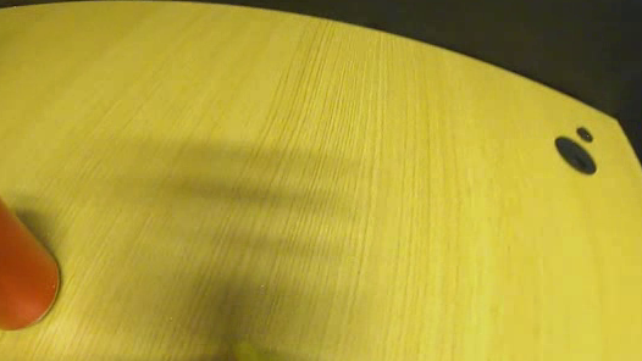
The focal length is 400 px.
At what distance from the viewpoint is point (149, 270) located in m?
0.184

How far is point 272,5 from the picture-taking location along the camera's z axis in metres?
0.423

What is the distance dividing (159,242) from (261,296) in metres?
0.066

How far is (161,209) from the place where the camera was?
8.28 inches

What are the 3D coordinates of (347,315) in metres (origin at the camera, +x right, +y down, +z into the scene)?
(0.015, 0.076, 0.187)

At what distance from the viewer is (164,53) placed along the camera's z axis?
317 mm

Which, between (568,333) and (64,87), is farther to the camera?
(64,87)

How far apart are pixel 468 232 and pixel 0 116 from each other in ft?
1.244

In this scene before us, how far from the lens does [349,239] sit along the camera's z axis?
0.217 meters

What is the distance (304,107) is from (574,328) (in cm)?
26.1

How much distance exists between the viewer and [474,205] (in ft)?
0.828

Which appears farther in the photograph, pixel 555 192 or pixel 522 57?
pixel 522 57

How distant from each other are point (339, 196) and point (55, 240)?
17.2 cm

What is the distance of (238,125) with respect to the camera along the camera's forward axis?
0.264m

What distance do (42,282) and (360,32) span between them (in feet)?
1.277

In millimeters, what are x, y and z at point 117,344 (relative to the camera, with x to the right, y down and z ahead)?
(-97, 88, 153)

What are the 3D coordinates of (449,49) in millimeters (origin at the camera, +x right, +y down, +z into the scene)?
(161, -185, 436)

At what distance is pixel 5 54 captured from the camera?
31.8 centimetres

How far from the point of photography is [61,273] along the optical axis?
0.563 ft

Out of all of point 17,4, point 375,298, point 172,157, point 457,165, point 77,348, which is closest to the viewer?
point 77,348

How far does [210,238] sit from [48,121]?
183mm

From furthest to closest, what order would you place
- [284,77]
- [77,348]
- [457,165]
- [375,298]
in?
[284,77], [457,165], [375,298], [77,348]
